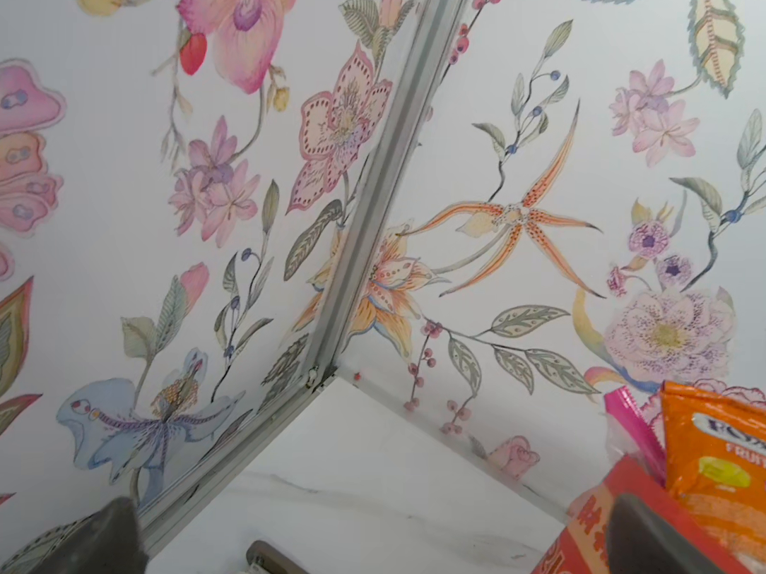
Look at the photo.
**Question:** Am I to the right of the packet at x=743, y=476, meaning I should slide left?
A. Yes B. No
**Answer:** B

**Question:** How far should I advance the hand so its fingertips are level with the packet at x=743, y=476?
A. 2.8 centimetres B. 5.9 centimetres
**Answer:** B

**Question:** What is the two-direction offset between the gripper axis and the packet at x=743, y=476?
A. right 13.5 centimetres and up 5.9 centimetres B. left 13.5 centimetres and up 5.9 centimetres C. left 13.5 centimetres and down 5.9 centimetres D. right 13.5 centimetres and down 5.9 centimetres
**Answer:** D

